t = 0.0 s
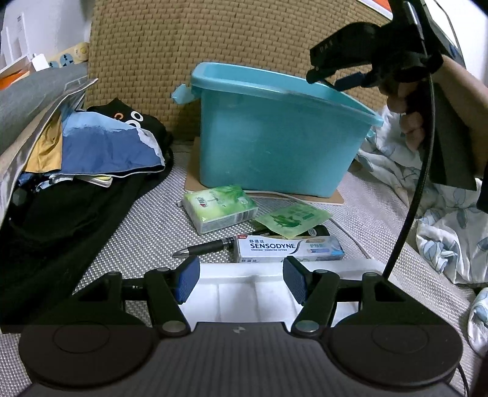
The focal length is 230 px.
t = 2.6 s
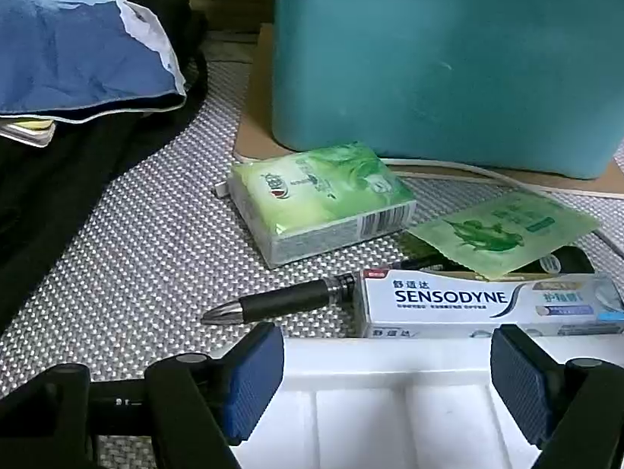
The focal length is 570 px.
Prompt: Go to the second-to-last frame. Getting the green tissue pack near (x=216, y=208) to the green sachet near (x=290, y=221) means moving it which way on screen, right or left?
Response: Right

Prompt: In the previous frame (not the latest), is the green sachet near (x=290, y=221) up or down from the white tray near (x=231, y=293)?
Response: Up

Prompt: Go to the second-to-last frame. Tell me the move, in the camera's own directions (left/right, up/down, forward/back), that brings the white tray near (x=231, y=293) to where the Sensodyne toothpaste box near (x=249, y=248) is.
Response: Right: 0.017m / up: 0.034m / forward: 0.029m

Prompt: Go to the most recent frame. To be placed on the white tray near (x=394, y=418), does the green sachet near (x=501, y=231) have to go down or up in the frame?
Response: Down

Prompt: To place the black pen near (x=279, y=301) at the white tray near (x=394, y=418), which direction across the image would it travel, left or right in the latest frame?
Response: Right

